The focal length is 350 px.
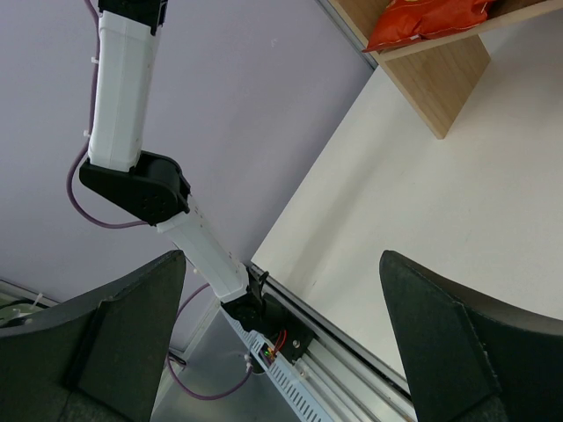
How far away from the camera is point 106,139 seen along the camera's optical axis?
401 millimetres

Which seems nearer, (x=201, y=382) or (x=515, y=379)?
(x=515, y=379)

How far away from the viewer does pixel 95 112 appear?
0.388 metres

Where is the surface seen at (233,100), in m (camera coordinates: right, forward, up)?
(-0.131, 0.878, 0.292)

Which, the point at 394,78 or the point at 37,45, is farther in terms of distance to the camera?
the point at 37,45

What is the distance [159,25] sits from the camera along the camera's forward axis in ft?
1.210

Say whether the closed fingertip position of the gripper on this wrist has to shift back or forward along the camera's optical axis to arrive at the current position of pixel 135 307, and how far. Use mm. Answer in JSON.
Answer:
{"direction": "back", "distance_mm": 48}

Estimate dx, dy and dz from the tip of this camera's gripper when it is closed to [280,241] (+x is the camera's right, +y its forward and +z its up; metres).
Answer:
(-0.011, 0.728, -0.048)

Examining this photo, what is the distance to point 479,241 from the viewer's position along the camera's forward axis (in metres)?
0.487

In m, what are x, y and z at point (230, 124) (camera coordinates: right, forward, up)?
(-0.139, 0.887, 0.233)

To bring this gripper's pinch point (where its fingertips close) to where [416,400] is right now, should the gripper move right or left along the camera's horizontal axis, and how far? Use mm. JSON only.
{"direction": "right", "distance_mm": 44}

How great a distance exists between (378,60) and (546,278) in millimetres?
390

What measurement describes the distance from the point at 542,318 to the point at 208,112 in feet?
2.831

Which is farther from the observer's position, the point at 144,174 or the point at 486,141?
the point at 486,141

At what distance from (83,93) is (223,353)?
65.4 cm

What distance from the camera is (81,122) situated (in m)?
0.744

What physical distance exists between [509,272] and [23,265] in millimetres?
909

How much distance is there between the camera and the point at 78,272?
0.792m

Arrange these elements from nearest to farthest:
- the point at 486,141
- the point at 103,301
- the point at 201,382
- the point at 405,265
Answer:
1. the point at 103,301
2. the point at 405,265
3. the point at 486,141
4. the point at 201,382

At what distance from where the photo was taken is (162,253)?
0.870 meters

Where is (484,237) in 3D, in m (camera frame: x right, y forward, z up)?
(0.282, 0.484, -0.033)

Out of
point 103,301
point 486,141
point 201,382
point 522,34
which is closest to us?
point 103,301

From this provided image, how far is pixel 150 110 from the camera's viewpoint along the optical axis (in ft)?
2.599

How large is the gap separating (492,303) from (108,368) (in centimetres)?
9.9

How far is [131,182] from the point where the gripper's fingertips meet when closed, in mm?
343

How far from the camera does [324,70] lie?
0.982 meters

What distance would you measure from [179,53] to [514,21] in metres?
0.677
